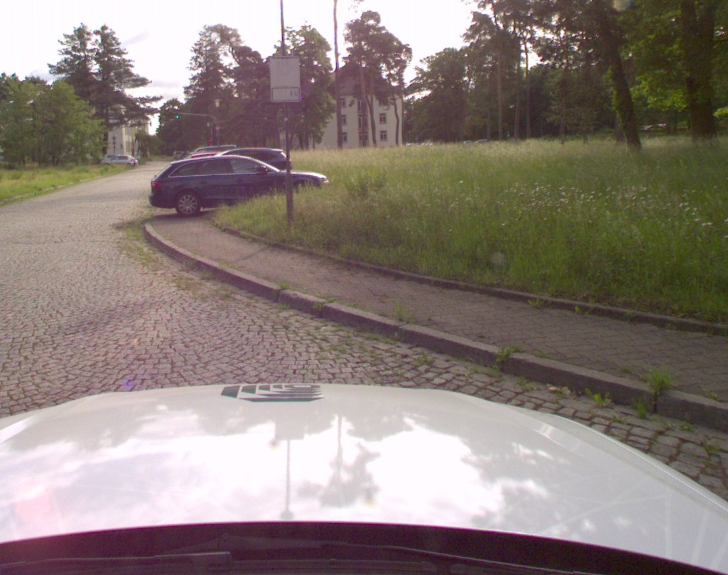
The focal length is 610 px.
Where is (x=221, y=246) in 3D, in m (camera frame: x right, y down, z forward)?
(-2.30, -0.63, 9.53)

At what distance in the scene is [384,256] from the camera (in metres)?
7.71

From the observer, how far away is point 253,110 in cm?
6908

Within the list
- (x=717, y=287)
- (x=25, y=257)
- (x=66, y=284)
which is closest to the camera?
(x=717, y=287)

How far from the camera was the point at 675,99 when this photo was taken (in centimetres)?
3522

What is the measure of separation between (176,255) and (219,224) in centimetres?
273

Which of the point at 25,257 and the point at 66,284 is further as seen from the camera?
the point at 25,257

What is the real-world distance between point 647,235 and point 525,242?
1150 mm

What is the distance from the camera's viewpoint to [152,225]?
12301 mm

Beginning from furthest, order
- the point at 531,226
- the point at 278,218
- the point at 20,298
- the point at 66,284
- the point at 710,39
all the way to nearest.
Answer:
1. the point at 710,39
2. the point at 278,218
3. the point at 531,226
4. the point at 66,284
5. the point at 20,298

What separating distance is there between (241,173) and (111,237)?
4176 mm

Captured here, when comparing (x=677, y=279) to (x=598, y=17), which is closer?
(x=677, y=279)

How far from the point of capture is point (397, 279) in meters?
7.16

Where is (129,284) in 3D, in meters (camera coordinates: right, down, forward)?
(-2.78, 0.00, 6.97)

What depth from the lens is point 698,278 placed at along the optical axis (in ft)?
19.5

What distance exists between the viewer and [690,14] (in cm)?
3221

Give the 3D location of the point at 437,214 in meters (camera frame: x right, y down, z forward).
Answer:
(0.90, -0.96, 8.15)

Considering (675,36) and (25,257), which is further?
(675,36)

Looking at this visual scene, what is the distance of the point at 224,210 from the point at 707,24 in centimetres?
3097

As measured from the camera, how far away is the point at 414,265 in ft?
23.7

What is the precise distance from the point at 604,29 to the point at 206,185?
75.5 ft

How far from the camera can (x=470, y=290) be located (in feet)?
21.5

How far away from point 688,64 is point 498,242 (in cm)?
2730
